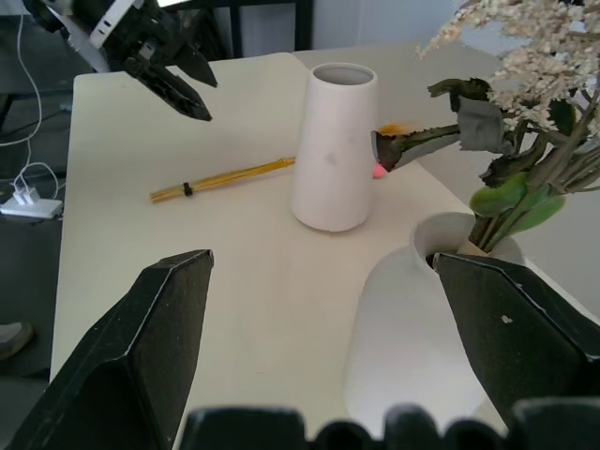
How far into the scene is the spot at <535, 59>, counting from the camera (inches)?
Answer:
4.4 inches.
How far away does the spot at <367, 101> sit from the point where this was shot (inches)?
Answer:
11.6 inches.
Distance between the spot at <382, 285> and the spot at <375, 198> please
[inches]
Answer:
9.2 inches.
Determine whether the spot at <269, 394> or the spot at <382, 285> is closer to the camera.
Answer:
The spot at <382, 285>.
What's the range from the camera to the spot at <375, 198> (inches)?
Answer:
16.1 inches.
